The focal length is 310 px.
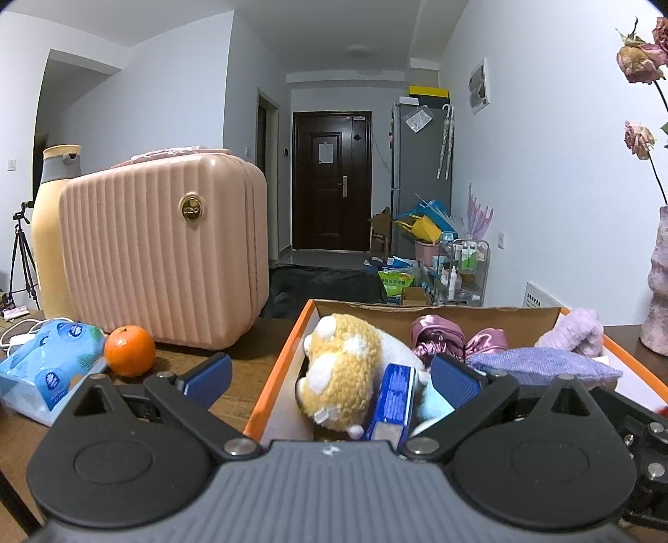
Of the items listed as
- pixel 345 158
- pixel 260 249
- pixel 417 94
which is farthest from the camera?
pixel 345 158

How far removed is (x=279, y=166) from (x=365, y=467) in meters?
4.198

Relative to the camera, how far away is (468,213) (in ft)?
7.145

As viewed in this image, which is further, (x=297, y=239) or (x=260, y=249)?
(x=297, y=239)

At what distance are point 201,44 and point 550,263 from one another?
3.115 meters

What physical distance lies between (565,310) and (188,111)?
2931mm

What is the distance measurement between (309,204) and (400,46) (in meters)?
2.641

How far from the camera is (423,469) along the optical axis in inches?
2.04

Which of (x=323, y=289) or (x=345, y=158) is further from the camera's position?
(x=345, y=158)

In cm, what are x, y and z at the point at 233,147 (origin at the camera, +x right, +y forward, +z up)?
(-90.3, 256.3, 119.6)

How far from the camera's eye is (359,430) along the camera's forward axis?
8.21 inches

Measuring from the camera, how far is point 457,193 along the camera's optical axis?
98.70 inches

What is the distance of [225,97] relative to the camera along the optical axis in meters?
2.245

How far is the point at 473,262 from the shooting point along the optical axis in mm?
1707

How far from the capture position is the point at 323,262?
419.1 centimetres

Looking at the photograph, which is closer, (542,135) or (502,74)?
(542,135)

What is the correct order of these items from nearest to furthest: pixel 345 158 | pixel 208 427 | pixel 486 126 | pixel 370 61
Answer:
pixel 208 427
pixel 486 126
pixel 370 61
pixel 345 158

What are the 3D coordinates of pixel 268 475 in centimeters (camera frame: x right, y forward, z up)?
(-1.2, 5.0, -3.7)

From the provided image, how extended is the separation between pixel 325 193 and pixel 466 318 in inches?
174.18

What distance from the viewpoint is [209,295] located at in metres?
0.324

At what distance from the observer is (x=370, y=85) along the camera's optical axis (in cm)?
393.7

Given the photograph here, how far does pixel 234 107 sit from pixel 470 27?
2.140 m

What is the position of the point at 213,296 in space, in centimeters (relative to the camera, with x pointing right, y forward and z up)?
(-12.9, 32.4, -1.9)
